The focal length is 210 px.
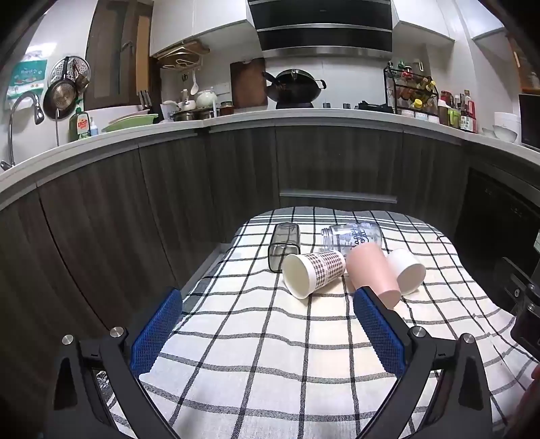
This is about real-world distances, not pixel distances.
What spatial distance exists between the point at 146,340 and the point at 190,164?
0.965 meters

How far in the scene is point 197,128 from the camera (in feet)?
2.977

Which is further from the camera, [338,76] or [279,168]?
[338,76]

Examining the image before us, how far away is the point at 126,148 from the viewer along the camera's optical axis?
531 millimetres

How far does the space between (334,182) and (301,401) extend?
0.897m

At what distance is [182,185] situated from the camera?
862 millimetres

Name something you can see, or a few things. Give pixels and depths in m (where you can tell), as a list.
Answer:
- checked cloth (257, 341): 0.246 m
- smoky clear tumbler (284, 245)
- spice rack (410, 91): 0.859 m
- wok (294, 86): 0.885 m
- white cup (407, 270): 0.272 m
- pink cup (373, 274): 0.275 m

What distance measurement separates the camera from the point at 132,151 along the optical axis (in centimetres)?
56.1

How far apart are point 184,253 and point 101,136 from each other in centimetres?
64.1

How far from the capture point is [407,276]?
0.907ft

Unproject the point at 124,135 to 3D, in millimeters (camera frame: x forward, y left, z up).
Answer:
(491, 457, 299)

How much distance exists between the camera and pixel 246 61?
1147 millimetres

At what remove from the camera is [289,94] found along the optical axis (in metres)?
0.938

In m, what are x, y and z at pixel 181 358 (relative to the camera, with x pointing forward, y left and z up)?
(0.202, 0.105, -0.157)

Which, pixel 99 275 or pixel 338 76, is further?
pixel 338 76

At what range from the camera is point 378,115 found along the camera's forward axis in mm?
692

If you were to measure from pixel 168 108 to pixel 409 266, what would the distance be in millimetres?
1635
